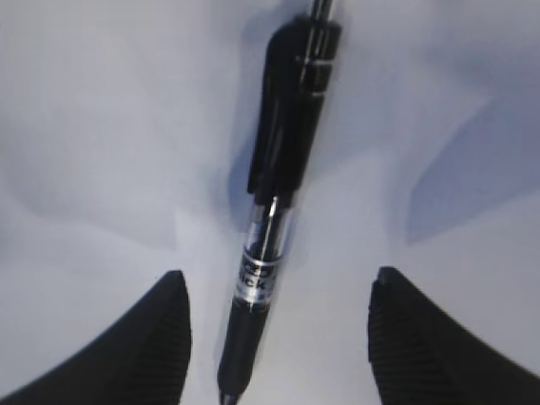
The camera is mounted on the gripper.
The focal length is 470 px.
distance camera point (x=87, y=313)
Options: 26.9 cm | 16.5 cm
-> 16.5 cm
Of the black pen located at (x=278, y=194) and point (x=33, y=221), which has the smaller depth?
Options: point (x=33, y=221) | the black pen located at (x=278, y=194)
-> the black pen located at (x=278, y=194)
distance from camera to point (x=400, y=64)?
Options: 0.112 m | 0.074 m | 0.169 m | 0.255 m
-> 0.112 m
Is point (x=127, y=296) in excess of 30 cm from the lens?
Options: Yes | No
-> No
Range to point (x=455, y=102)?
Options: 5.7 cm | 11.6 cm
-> 11.6 cm
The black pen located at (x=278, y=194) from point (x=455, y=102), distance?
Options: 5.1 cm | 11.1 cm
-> 5.1 cm
